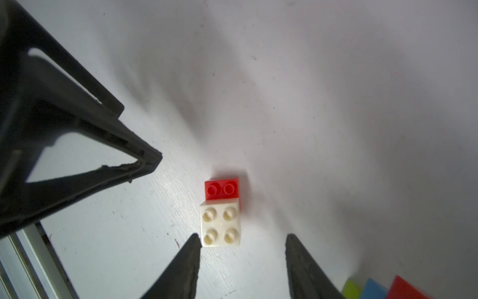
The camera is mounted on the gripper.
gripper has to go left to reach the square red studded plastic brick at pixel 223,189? Yes
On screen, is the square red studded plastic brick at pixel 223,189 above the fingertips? Yes
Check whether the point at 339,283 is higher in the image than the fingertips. No
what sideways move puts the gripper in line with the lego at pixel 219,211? Left: 16 mm
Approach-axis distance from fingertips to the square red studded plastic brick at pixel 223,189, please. About 65 mm
